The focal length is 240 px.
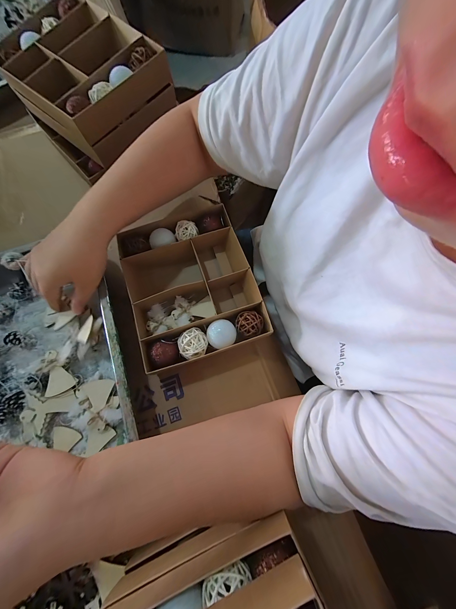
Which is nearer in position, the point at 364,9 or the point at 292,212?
the point at 364,9

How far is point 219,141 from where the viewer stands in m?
0.275

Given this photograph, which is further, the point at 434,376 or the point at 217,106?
the point at 217,106

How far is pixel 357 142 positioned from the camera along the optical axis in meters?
0.185

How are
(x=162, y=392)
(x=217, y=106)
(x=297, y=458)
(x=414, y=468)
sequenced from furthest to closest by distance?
(x=162, y=392) → (x=217, y=106) → (x=297, y=458) → (x=414, y=468)

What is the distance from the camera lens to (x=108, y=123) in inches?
13.11

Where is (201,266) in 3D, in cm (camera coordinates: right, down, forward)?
(-4.0, -5.8, 36.7)

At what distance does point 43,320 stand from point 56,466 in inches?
9.99

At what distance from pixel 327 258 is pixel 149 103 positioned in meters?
0.356

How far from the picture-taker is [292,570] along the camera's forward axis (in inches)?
6.17

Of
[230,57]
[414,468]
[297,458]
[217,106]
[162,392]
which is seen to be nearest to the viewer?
[414,468]

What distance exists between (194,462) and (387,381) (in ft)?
0.564

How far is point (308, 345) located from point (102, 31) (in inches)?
20.50

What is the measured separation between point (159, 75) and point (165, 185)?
183mm

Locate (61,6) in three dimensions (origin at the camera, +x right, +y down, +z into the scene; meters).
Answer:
(-0.240, -0.428, 0.345)

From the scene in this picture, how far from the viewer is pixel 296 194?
0.846ft

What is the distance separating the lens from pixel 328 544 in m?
0.284

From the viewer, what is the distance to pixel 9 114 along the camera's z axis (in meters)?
0.476

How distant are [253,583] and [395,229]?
0.267 m

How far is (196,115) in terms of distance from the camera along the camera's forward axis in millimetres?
288

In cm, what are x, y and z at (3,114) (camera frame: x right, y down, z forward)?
(-44.3, -37.4, 47.2)

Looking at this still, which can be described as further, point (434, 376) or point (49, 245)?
point (49, 245)

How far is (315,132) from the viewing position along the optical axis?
20.4 centimetres
